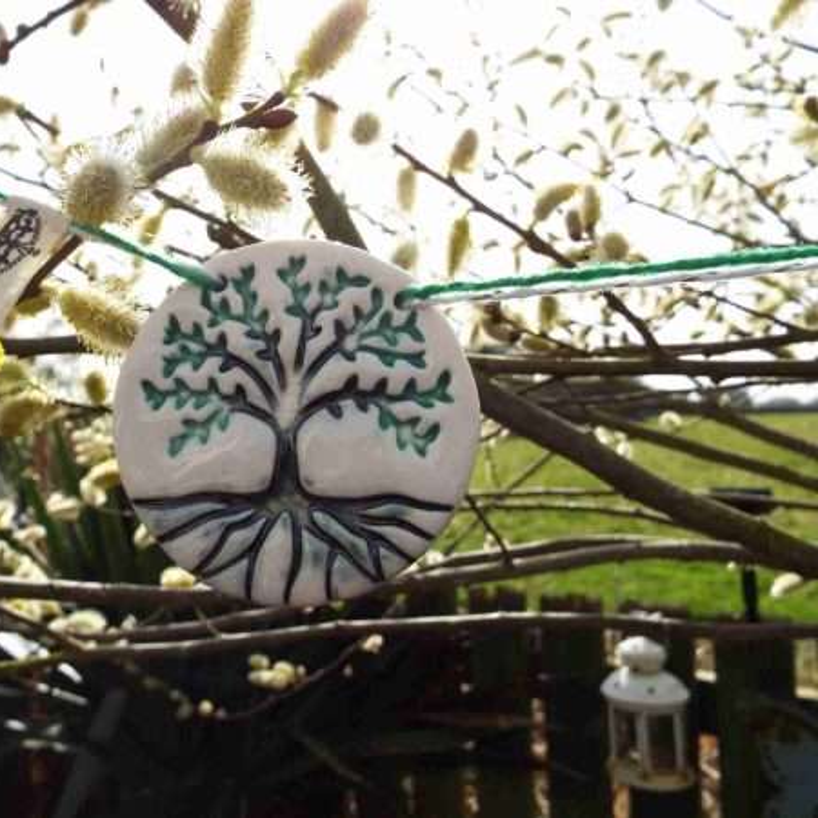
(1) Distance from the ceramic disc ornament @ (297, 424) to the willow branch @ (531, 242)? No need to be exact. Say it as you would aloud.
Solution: Eighteen centimetres
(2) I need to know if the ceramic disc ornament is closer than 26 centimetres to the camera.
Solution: No
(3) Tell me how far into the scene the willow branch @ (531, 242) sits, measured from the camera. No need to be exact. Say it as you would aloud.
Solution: Fifty-three centimetres
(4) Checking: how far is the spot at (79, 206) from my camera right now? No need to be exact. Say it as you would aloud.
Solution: Thirty-six centimetres
